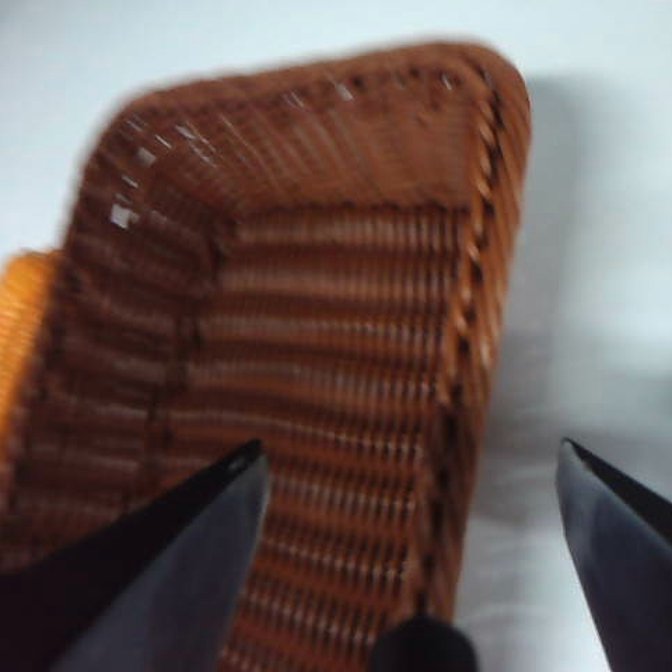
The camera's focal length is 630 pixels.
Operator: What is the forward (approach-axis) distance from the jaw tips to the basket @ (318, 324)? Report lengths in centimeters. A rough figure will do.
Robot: Something like 13 cm.
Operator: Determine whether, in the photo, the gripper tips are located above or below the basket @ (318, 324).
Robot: The gripper tips appear below the basket @ (318, 324) in the photo.
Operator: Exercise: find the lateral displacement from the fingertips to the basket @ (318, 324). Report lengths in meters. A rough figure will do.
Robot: Close to 0.04 m to the left.
